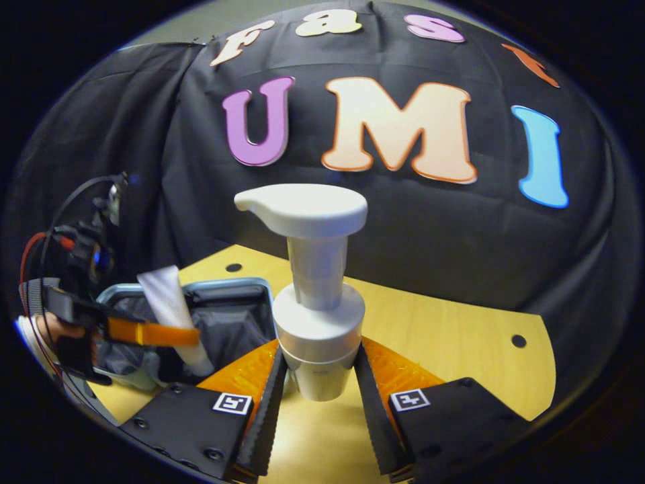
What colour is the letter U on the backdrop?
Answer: Purple
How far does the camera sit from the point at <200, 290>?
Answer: approx. 439 millimetres
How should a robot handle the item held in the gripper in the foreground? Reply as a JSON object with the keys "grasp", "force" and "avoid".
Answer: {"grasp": "hold the body from both sides and keep it upright", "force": "firm enough to stop it slipping, but not crushing", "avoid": "pressing down on the pump head or tipping it over"}
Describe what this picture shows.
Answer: A gripper with orange and black jaws holds a white pump bottle above a light wooden table, while another gripper on the left holds a pale item over an open case, in front of a black cloth with colourful letters on it.
